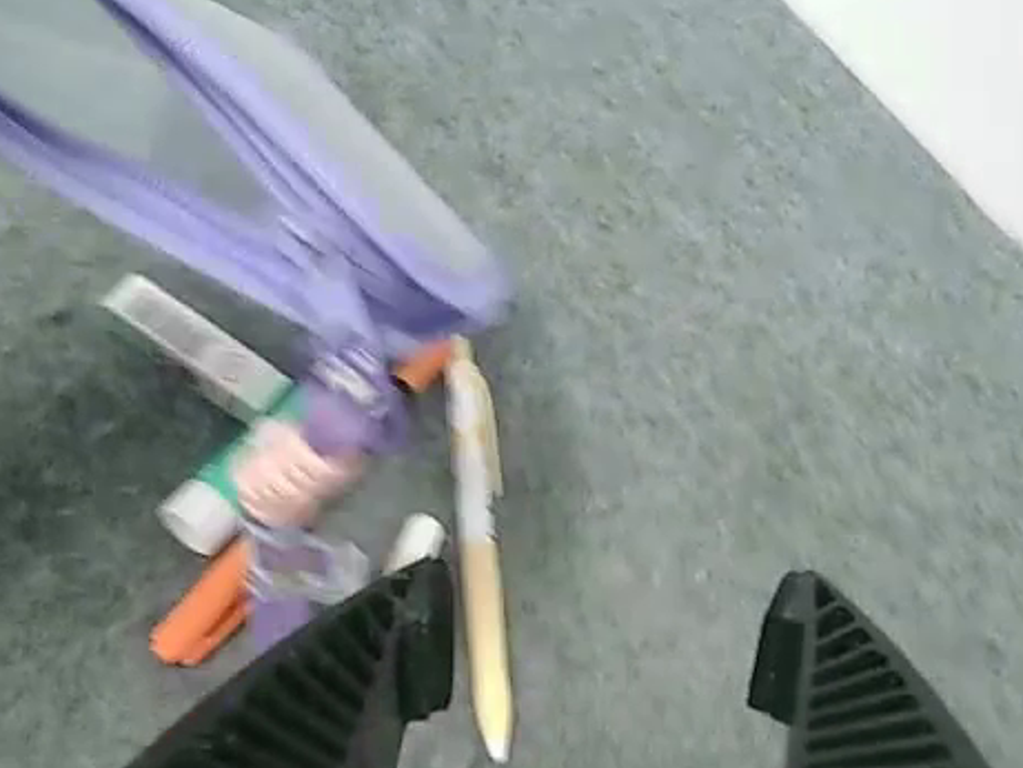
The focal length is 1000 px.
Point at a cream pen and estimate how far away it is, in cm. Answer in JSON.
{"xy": [475, 556], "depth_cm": 32.7}
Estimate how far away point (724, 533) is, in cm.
36.5
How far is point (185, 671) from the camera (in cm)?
28.5
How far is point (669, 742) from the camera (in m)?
0.324
